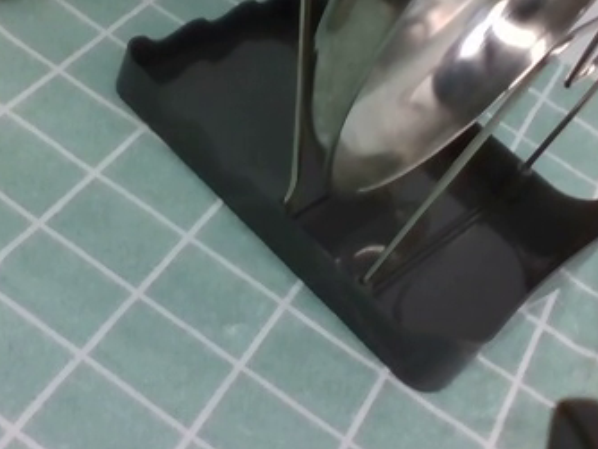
In this image, which is closer: the spot at <573, 440> or the spot at <97, 129>?
the spot at <573, 440>

From the camera's viewpoint, is the dark grey rack at <217, 102> closer in than the spot at <77, 208>? True or false?
false

Estimate how far from the lens the spot at <163, 45> is.
around 20.1 inches

Please report the distance between the lens and the spot at <76, 233>.
around 16.9 inches

Quick one: depth of the spot at <308, 161>?
around 20.3 inches

camera to the spot at <183, 74> distance pls
around 20.5 inches

I'm wondering how far the dark grey rack at <217, 102> is from the spot at <183, 74>.
around 0.9 inches

The spot at <163, 45> from the spot at <76, 233>, distance?
around 4.8 inches

